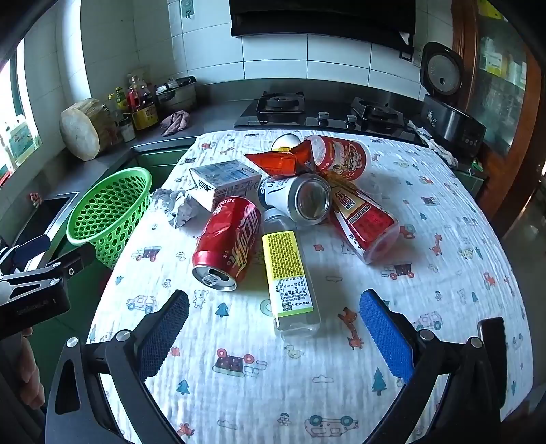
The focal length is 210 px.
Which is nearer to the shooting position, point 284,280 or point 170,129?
point 284,280

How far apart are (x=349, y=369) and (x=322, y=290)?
0.104 metres

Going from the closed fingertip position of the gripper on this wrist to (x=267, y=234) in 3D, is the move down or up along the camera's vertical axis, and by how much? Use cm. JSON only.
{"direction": "up", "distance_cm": 3.4}

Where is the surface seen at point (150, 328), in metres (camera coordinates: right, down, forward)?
(-0.051, 0.040, 0.071)

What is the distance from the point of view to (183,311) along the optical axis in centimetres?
10.2

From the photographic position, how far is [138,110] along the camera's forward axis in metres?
0.694

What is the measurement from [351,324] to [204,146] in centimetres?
55.2

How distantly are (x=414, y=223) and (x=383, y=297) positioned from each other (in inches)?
6.71

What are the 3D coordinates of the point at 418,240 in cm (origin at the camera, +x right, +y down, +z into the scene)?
(24.4, 1.3, 29.0)

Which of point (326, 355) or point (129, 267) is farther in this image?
point (129, 267)

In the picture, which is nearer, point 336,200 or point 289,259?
point 289,259

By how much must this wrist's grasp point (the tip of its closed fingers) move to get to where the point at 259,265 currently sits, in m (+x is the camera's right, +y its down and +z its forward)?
(-0.018, 0.007, 0.148)

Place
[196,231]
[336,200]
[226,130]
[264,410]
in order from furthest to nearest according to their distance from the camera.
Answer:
[226,130], [196,231], [336,200], [264,410]

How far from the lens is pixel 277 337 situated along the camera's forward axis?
21.3cm

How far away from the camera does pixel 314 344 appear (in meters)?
0.206

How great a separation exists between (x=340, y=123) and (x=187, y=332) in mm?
790

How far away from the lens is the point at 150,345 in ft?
0.216

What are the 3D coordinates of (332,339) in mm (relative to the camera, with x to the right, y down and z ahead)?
(68, 119, 207)

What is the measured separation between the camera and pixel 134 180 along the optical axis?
0.484m

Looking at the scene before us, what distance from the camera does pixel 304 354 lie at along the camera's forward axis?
0.198 m

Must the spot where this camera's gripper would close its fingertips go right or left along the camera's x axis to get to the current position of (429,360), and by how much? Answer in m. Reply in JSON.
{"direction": "right", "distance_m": 0.055}

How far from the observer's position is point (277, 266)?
0.701 ft

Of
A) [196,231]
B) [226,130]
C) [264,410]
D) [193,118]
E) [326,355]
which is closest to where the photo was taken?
[264,410]

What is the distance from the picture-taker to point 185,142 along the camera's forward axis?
66.7 centimetres

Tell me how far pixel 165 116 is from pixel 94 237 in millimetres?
842

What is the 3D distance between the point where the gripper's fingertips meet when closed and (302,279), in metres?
0.077

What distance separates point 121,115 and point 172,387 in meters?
1.095
